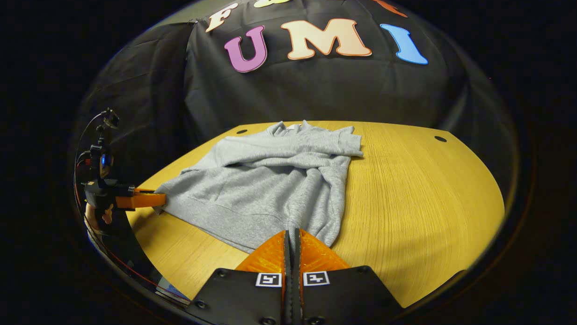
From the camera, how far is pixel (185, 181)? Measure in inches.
10.2 inches.

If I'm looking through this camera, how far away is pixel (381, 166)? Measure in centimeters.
25.9 centimeters.

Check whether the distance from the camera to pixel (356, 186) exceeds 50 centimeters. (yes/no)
No.

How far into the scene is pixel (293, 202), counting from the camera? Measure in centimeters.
18.3 centimeters.

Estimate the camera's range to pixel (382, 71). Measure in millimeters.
383 millimeters.

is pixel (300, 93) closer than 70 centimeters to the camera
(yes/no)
Yes.

